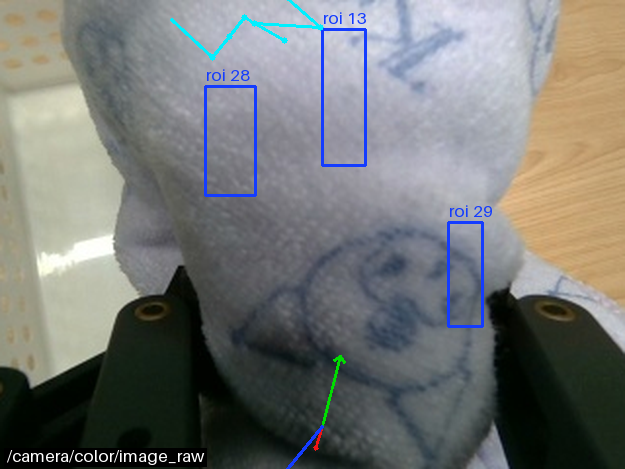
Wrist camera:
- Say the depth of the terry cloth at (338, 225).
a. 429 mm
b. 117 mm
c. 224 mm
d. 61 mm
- d
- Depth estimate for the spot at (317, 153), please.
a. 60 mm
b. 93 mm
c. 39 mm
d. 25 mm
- a
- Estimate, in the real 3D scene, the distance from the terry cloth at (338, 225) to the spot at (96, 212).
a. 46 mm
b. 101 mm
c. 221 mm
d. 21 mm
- c
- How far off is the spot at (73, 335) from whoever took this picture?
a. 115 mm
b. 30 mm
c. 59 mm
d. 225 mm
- d
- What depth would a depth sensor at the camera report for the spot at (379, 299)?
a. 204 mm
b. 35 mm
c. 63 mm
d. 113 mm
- c
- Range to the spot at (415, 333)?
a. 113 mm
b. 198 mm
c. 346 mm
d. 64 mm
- d
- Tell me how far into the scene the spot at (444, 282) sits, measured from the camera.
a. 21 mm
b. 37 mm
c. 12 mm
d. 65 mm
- d
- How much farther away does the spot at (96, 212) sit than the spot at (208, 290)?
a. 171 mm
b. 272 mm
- a
